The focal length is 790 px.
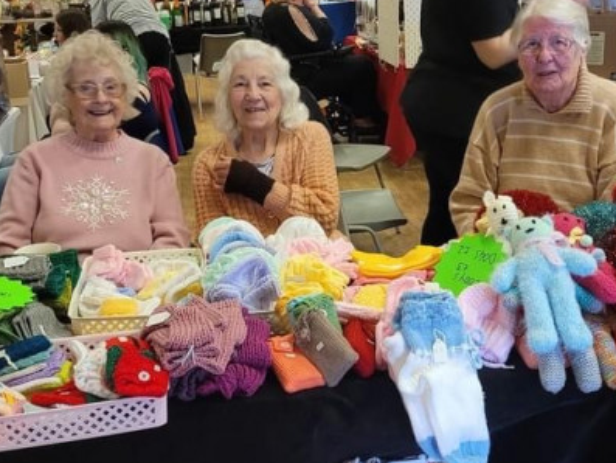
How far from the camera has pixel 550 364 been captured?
4.62 feet

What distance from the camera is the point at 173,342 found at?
1.35 meters

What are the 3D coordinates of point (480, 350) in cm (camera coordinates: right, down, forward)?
(32, 22, 146)

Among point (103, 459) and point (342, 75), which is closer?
point (103, 459)

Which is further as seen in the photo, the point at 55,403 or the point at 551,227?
the point at 551,227

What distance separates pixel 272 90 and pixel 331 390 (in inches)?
48.3

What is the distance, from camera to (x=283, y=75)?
2440mm

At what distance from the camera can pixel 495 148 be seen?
90.6 inches

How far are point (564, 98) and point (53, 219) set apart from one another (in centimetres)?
147

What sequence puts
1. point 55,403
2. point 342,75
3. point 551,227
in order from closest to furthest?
point 55,403
point 551,227
point 342,75

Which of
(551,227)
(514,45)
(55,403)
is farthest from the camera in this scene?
(514,45)

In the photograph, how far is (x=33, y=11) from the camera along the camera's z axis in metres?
6.72

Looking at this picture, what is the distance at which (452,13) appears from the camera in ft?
8.39

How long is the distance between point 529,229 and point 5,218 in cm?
152

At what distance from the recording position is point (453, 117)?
2.67 m

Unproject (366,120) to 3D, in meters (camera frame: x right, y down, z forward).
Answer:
(0.51, -0.95, 6.88)

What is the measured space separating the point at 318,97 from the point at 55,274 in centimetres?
504

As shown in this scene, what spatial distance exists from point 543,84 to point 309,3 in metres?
4.37

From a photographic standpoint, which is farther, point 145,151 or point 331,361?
point 145,151

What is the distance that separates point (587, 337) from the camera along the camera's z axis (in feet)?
4.57

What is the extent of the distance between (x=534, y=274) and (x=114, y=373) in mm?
756

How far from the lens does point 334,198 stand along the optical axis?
96.0 inches

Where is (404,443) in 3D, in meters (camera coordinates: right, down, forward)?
(0.18, 0.40, 1.47)
